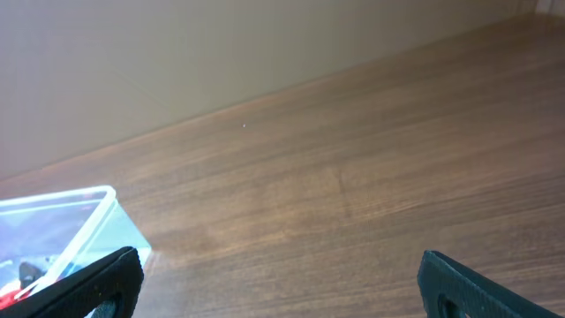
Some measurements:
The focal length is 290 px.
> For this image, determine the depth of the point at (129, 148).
The camera is 60.5 centimetres from the point at (129, 148).
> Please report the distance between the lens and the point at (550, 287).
That's 20.6 centimetres.
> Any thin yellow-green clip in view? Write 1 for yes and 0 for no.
0
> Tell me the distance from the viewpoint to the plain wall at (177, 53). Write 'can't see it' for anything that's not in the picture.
Close to 55.2 centimetres.
